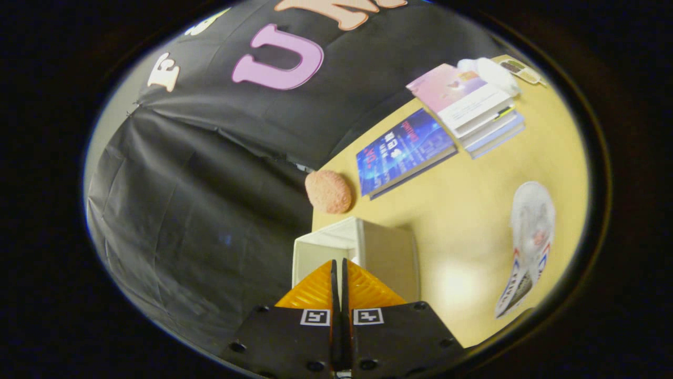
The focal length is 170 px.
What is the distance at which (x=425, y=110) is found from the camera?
1.180 feet

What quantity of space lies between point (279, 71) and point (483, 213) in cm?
78.7

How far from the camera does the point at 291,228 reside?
0.737 m

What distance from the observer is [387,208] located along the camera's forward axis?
1.336 feet

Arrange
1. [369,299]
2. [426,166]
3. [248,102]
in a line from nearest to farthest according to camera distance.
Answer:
[369,299] < [426,166] < [248,102]

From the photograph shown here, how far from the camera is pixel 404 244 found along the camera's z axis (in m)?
0.273

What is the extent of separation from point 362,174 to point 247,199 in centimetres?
50.3

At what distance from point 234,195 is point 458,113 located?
2.588 ft

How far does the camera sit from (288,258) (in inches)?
26.28

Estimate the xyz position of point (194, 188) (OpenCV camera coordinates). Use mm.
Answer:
(-594, -36, 516)

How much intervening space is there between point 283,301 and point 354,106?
2.486 ft

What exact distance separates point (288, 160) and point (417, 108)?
66.1 centimetres

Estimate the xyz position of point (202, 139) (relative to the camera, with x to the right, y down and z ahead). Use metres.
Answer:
(-0.660, -0.311, 0.584)

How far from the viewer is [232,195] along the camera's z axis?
0.625 m

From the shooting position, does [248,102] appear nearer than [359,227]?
No

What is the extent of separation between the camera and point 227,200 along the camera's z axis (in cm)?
60.1

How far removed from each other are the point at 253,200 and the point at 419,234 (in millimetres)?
649

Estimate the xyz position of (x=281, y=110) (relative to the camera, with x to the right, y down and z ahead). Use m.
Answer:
(-0.256, -0.421, 0.623)

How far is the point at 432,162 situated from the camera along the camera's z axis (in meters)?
0.330

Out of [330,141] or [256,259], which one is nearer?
[256,259]

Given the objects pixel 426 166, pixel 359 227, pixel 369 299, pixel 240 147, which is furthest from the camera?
pixel 240 147

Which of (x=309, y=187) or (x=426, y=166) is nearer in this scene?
(x=426, y=166)

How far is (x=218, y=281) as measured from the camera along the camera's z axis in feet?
1.483
